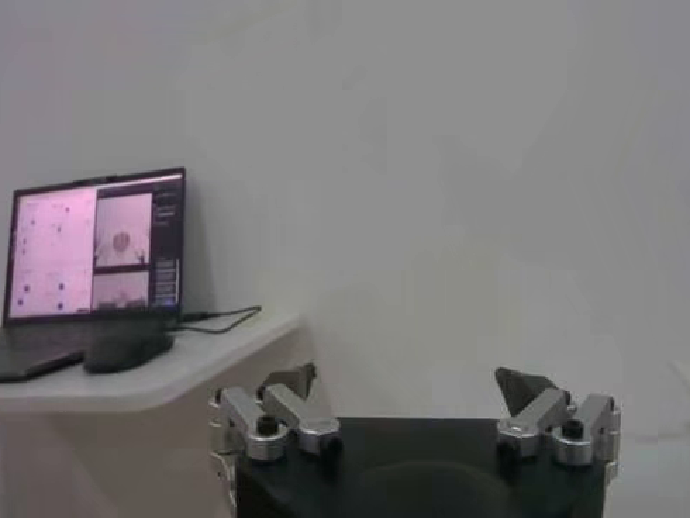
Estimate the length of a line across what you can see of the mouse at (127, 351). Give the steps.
Actual size ≈ 9.5 cm
Endpoints: (85, 360), (172, 343)
Size in pixels = √((172 - 85)² + (360 - 343)²) = 89 px
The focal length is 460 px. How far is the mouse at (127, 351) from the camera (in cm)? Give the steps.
Distance = focal length × actual size / size in pixels = 460 × 9.5 / 89 = 49.1 cm
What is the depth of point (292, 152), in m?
0.733
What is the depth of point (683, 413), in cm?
61.9
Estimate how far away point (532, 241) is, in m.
0.653
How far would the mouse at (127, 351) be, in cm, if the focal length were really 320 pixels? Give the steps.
Distance = focal length × actual size / size in pixels = 320 × 9.5 / 89 = 34.2 cm
